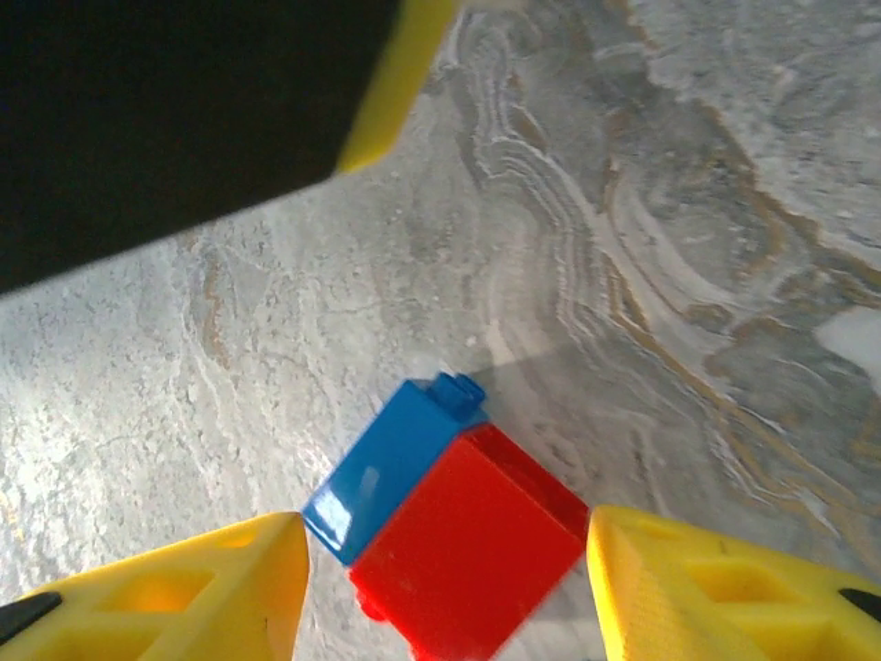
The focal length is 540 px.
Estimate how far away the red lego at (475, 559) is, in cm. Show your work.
Actual size ≈ 3.1 cm
Edge pixels: (406, 499), (533, 609)
Apparent size = √((533 − 406)² + (609 − 499)²) = 168 px
Depth = focal length × actual size ÷ apparent size = 540 × 3.1 ÷ 168 = 10.0 cm
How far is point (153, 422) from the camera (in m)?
0.162
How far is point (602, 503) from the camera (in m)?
0.127
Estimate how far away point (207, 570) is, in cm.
7.0
